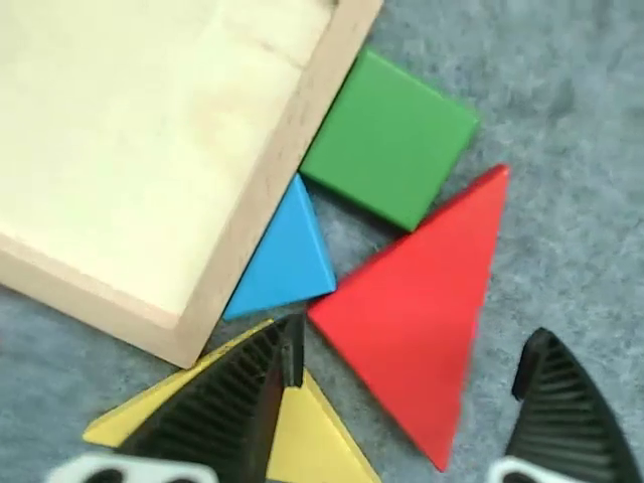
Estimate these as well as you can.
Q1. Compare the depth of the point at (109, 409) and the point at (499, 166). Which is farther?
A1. the point at (109, 409)

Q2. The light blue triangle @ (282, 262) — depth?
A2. 12.6 cm

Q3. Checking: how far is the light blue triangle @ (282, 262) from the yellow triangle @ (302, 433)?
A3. 5.3 cm

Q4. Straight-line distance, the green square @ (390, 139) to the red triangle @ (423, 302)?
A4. 4.6 cm

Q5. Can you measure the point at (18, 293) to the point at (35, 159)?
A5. 4.2 cm

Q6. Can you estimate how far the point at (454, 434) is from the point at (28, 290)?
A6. 12.9 cm

